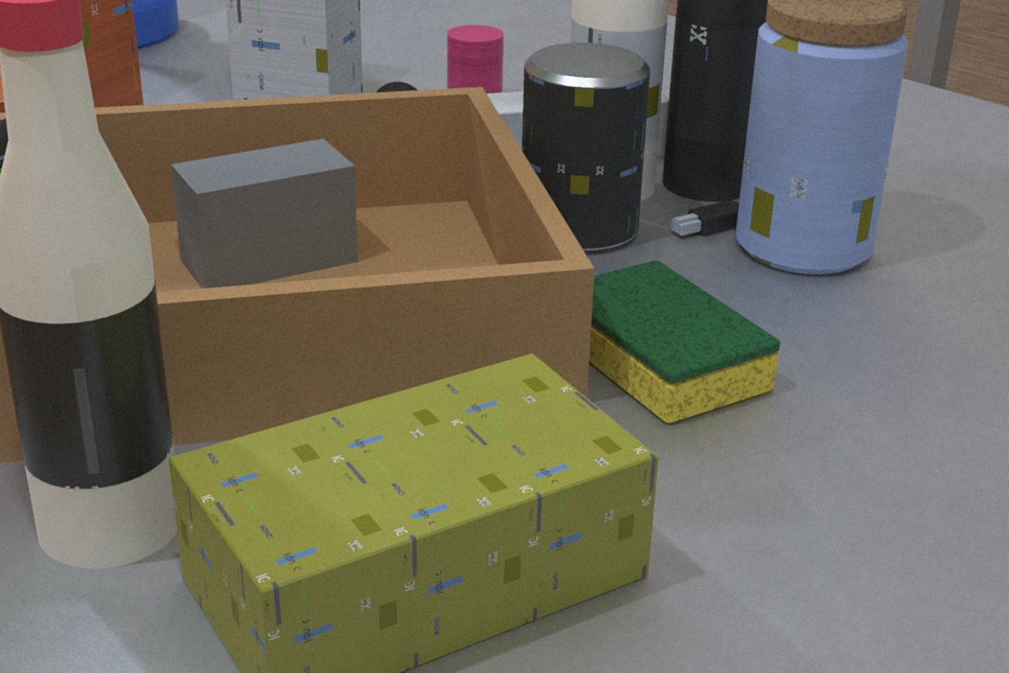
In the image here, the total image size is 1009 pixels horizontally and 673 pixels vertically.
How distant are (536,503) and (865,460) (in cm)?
20.6

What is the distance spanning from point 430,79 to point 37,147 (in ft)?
2.10

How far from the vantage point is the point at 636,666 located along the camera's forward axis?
20.93 inches

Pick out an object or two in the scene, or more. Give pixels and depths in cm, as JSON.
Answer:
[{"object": "block", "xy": [266, 213], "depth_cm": 77.9}, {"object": "can", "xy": [588, 136], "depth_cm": 80.4}]

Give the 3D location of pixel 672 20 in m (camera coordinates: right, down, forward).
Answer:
(0.153, -0.287, 1.274)

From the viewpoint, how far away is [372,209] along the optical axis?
88.8 cm

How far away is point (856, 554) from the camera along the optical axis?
1.950ft

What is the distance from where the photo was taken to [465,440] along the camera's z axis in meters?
0.56

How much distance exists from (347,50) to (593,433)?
1.856 feet

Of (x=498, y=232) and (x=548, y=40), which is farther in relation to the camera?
(x=548, y=40)

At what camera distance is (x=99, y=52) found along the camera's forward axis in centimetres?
97.9

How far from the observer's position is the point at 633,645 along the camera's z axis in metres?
0.54

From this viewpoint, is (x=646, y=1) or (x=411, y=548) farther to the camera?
(x=646, y=1)

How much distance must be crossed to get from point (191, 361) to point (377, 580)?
18.5 centimetres

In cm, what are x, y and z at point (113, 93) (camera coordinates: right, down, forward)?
(-28.0, -17.4, 100.3)

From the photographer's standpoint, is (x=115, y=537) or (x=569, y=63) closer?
(x=115, y=537)

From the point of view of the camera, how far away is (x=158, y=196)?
0.86 meters

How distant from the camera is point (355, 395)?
0.66 meters
